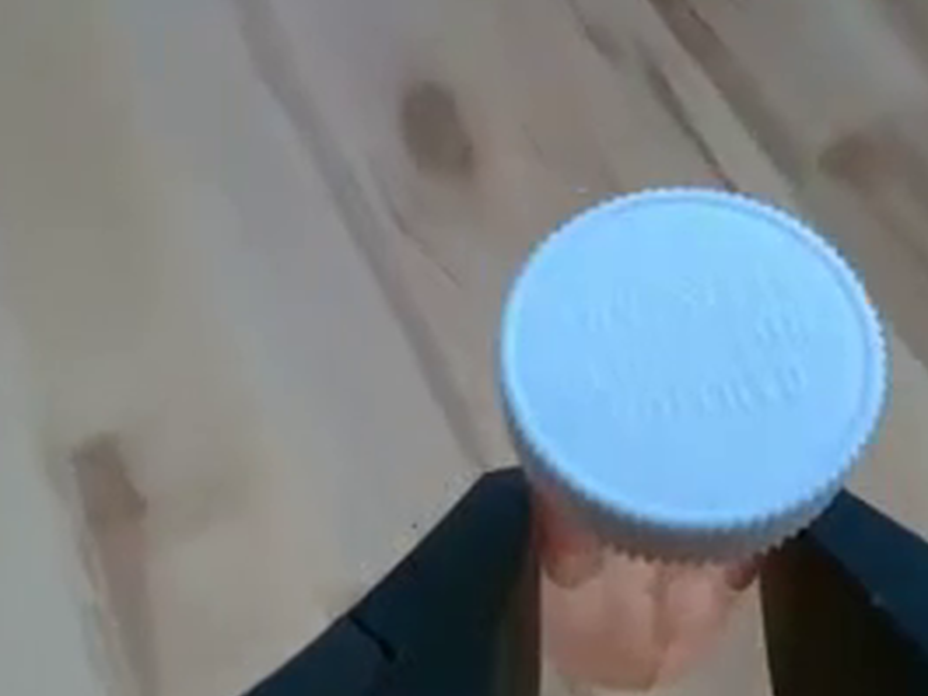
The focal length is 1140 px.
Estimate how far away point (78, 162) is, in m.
0.30
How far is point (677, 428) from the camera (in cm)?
7.3
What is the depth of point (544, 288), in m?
0.08
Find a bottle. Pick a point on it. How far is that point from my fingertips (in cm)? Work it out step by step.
Where the fingertips would meet: at (663, 512), depth ≈ 10.9 cm
Bottle: at (688, 330), depth ≈ 7.6 cm
Forward = object depth − fingertip depth = 7.6 − 10.9 = -3.3 cm
Right of the fingertips ≈ -0.2 cm
Down from the fingertips ≈ -1.8 cm
Distance = √(forward² + right² + down²) = √((-3.3)² + (-0.2)² + (-1.8)²) = 3.8 cm
